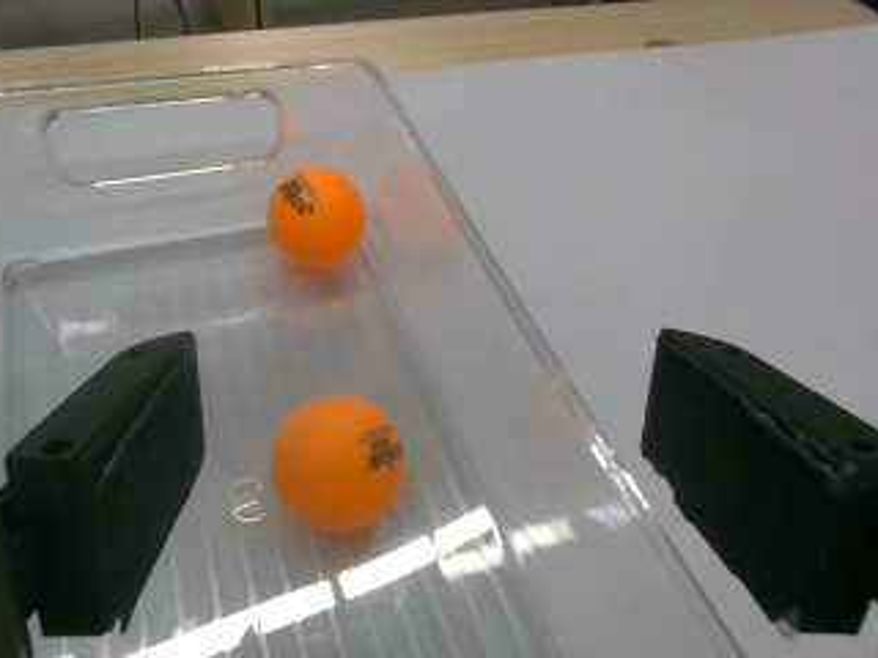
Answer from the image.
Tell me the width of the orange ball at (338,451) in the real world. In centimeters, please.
3.9 centimeters

